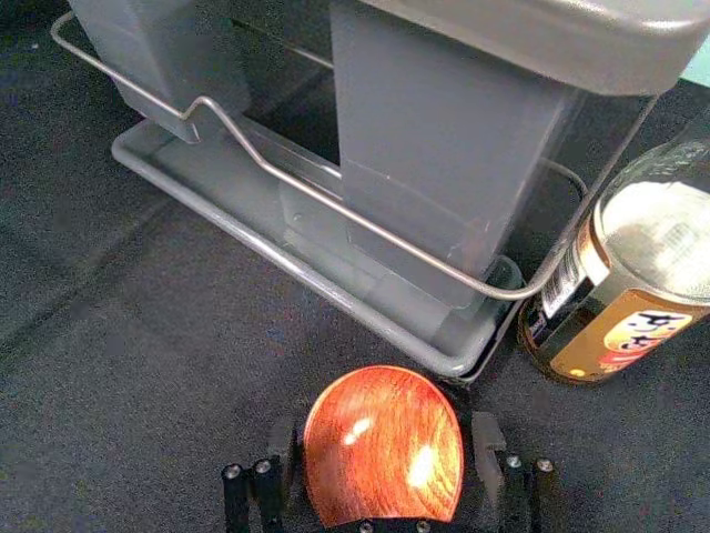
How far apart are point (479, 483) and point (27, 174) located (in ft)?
0.977

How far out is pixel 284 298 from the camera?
216mm

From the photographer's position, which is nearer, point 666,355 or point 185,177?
point 666,355

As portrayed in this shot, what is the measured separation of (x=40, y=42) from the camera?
12.71 inches

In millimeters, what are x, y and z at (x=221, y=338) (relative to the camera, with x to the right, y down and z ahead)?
(-64, 34, 209)

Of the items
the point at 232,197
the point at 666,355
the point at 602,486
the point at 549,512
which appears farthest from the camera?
the point at 232,197

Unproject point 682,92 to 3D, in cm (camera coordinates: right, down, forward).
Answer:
(22.3, -11.9, 29.4)

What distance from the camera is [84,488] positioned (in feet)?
0.595

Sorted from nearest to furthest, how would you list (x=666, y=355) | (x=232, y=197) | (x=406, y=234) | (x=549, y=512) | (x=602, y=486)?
(x=549, y=512) < (x=406, y=234) < (x=602, y=486) < (x=666, y=355) < (x=232, y=197)

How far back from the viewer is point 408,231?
15.2 cm

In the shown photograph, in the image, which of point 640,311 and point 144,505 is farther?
point 144,505

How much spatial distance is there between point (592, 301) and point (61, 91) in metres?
0.344

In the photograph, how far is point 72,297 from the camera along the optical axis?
8.71 inches

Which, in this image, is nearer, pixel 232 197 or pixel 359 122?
pixel 359 122

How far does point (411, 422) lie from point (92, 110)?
0.279 metres

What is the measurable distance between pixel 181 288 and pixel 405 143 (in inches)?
5.92

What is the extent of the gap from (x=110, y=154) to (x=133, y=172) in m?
0.023

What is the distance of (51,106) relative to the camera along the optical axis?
288 millimetres

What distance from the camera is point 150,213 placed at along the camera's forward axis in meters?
0.243

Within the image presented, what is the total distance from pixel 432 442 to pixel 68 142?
275 mm

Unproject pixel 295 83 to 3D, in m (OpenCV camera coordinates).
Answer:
(-0.040, -0.125, 0.297)

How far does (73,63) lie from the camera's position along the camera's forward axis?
311mm

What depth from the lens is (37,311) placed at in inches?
8.60
